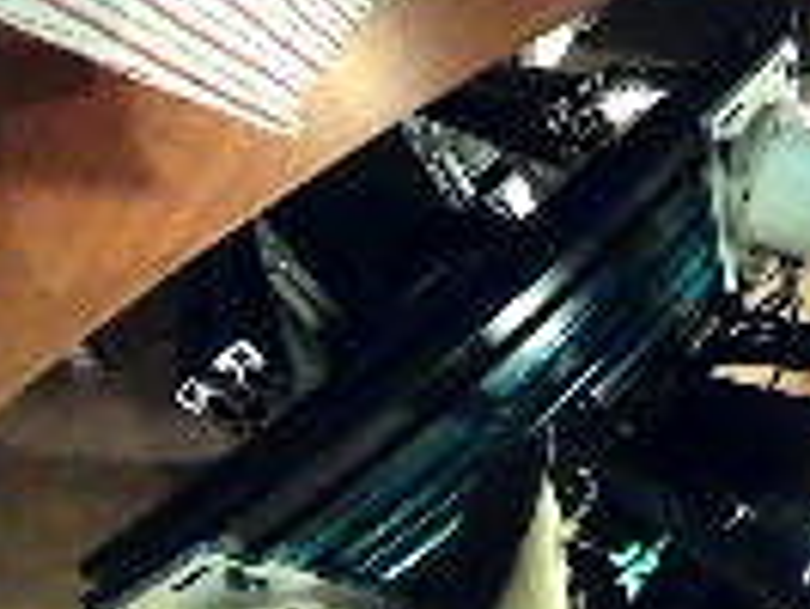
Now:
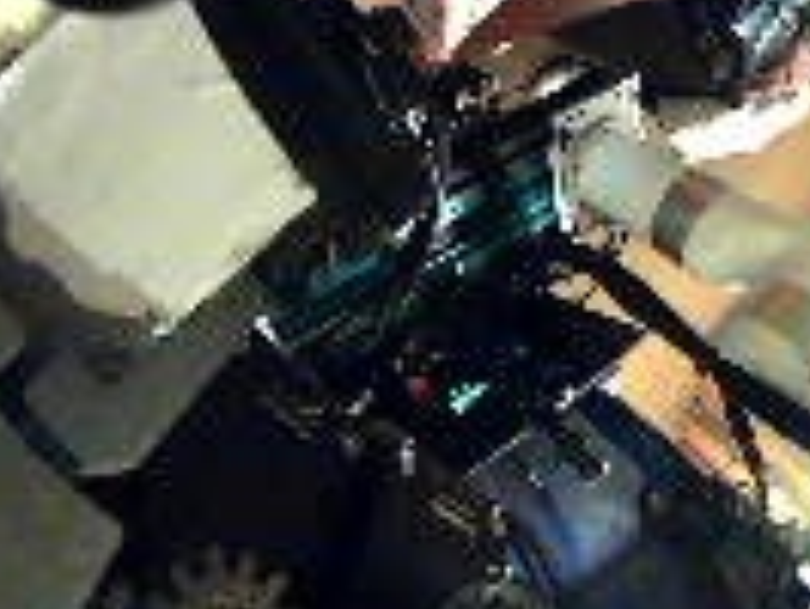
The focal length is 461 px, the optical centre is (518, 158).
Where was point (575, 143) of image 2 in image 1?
[741, 154]
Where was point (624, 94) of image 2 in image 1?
[781, 67]
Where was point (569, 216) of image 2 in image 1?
[737, 268]
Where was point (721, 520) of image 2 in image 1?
out of view
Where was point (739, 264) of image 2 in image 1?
out of view
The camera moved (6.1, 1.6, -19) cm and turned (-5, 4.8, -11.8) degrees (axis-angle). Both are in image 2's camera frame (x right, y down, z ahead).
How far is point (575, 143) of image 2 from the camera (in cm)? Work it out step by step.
Same point in image 1: (741, 154)
Lens distortion: too large to triangulate
Depth ≈ 49.4 cm
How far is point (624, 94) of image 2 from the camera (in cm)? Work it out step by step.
Same point in image 1: (781, 67)
Lens distortion: too large to triangulate
Depth ≈ 50.9 cm
